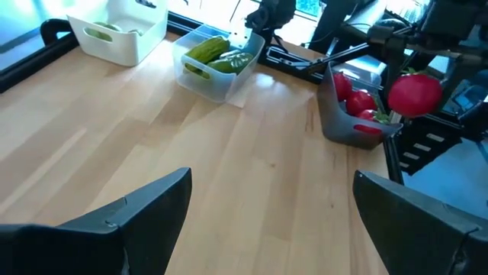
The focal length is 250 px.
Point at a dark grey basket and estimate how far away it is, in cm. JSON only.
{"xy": [344, 125], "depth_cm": 48.6}
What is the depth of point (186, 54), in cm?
47.1
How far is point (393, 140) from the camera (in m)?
0.577
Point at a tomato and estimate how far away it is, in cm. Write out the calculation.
Pixel: (413, 93)
Endpoints: (405, 117), (424, 73)
Span in pixels = sqrt((424 - 405)^2 + (117 - 73)^2) = 48 px
Physical span: about 6.6 cm
Depth = focal length * physical span / span in pixels = 250 * 6.6 / 48 = 34.4 cm
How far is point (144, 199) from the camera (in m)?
0.077
